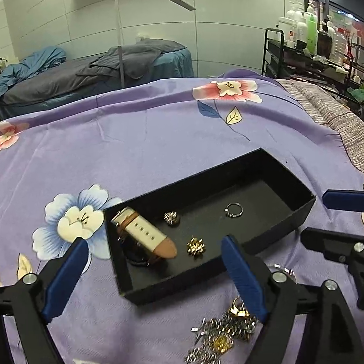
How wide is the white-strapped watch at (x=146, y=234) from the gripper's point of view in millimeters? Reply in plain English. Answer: About 18 mm across.
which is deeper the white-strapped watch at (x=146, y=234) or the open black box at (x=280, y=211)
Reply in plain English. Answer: That's the open black box.
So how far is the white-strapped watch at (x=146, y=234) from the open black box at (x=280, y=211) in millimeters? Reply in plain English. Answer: Looks like 155 mm.
